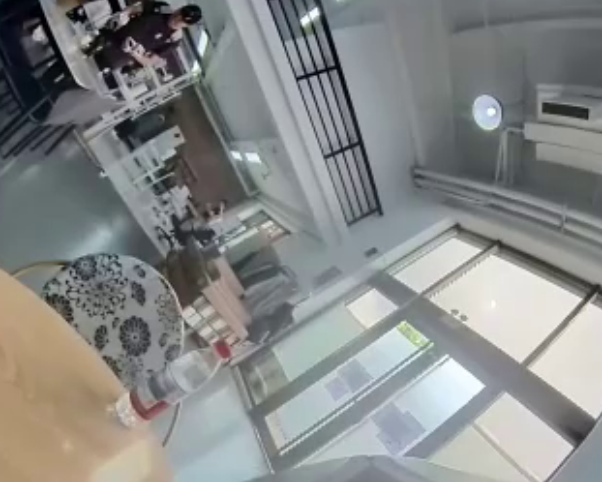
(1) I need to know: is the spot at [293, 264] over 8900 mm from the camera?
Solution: No
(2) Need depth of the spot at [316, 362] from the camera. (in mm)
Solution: Estimated at 3210 mm.
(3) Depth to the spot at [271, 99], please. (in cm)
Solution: Roughly 391.8 cm from the viewpoint.
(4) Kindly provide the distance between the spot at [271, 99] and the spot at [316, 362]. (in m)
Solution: 3.396 m or so.
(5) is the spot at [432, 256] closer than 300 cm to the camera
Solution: No
